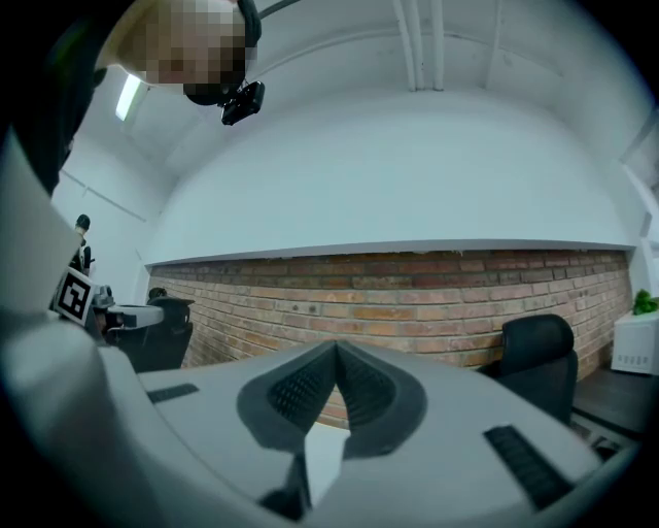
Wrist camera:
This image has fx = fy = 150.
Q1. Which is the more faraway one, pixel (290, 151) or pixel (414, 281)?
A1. pixel (290, 151)

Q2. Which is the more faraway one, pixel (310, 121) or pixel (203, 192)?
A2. pixel (203, 192)

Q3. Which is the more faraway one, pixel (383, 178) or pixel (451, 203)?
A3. pixel (383, 178)

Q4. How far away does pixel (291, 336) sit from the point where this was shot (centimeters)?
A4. 63.1

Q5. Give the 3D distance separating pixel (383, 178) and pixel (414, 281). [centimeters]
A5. 42.7

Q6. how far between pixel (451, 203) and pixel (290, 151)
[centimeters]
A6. 94.0

